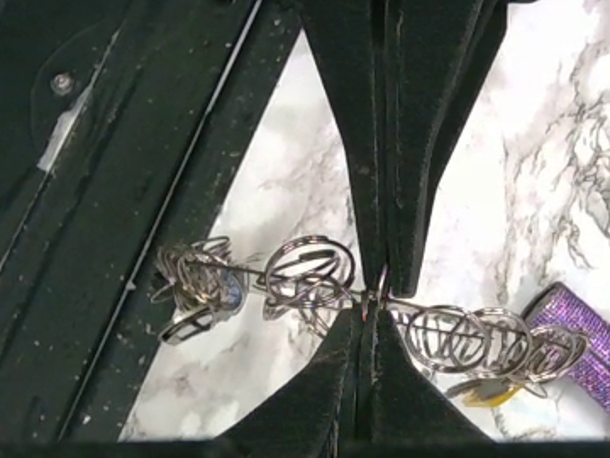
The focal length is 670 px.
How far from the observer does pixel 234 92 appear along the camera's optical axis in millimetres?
405

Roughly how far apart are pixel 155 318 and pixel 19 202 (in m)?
0.10

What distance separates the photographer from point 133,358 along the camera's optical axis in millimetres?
374

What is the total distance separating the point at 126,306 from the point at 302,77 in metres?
0.17

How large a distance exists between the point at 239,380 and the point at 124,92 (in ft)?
0.58

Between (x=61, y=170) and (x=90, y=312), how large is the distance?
8.0 cm

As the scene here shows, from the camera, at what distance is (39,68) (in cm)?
39.6

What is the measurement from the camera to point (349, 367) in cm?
10.7

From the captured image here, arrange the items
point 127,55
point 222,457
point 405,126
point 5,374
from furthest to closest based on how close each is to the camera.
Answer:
point 127,55, point 5,374, point 405,126, point 222,457

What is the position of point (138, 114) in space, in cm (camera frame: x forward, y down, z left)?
(39.7, -6.5, 9.4)

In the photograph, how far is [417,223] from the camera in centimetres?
14.4

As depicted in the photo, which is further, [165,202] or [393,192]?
[165,202]

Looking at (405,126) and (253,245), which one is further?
(253,245)

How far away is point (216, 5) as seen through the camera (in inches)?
16.23

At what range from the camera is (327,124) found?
0.40 meters

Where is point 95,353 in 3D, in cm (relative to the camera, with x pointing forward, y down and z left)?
(37.4, 6.7, 11.1)

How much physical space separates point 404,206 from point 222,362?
0.25m

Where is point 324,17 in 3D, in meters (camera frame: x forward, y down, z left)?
(0.121, -0.038, -0.004)

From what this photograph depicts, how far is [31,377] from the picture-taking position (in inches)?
14.52

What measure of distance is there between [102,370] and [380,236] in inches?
10.53

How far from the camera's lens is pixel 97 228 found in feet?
1.26

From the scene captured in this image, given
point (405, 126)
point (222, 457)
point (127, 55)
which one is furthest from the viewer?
point (127, 55)
